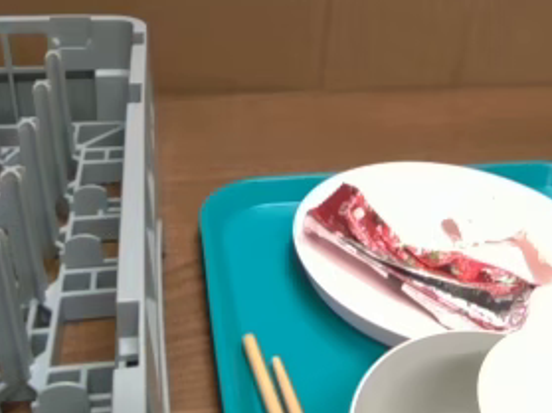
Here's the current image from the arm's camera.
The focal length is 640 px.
Depth of point (149,0) minus depth of point (177,251)? Tell me briefly.
Point (149,0) sits 15.0 cm further back.
How much distance separates the camera from point (511,313)? Tell me briefly.
Roughly 34.1 cm.
How far off is point (406,103) from whoever took this picture? Tell me briefly.
About 61.3 cm from the camera.
Tell me if point (426,404) is nearer to the camera than 50 cm. (Y/N)
Y
Which is further into the scene, point (507,115) or point (483,208)? Tell me briefly.
Point (507,115), by depth.
